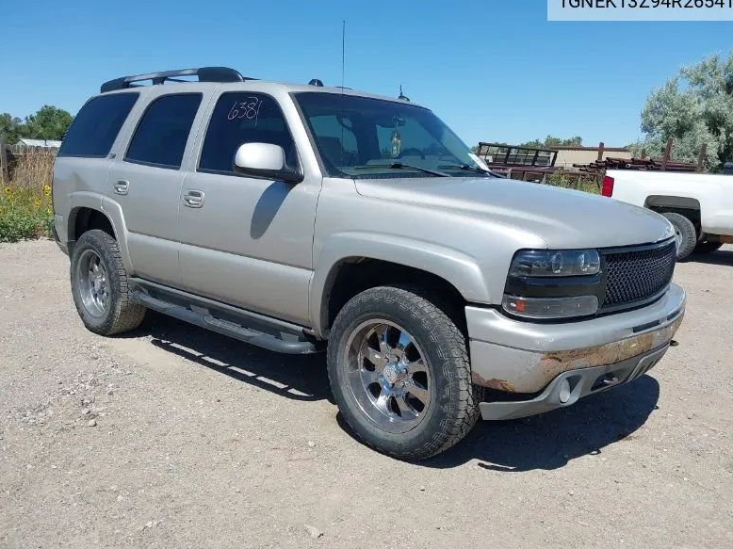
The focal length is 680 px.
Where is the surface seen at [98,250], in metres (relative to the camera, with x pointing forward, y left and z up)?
(5.46, 2.14, 0.20)

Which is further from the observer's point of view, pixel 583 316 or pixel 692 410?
pixel 692 410

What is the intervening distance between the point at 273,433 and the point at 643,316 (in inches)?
83.7

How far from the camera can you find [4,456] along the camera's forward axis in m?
3.57

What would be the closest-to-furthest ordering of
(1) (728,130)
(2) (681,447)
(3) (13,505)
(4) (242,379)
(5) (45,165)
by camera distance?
1. (3) (13,505)
2. (2) (681,447)
3. (4) (242,379)
4. (5) (45,165)
5. (1) (728,130)

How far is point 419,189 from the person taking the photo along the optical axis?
12.2 ft

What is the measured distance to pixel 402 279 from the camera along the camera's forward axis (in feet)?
12.4

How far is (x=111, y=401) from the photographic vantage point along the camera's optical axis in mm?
4329

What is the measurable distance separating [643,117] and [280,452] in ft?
120

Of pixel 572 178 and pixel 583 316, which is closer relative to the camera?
pixel 583 316

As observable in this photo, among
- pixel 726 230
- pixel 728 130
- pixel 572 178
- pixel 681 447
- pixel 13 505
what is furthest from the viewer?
pixel 728 130

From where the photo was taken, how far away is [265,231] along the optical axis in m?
4.10

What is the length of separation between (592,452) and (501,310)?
126 centimetres

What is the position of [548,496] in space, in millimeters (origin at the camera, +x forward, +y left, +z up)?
(3328, -890, -1085)

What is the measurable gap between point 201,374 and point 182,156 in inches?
60.8

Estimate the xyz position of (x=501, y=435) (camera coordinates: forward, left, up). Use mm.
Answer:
(4025, -799, -951)

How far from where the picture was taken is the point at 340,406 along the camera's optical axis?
151 inches

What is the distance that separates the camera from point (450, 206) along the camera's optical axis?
3467mm

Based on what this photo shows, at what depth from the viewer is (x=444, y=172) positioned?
4385 mm

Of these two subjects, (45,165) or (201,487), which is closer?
(201,487)

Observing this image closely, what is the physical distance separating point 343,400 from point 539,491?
1.14 meters

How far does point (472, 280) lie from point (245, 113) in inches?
84.1

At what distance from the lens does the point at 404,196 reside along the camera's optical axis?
3620 millimetres
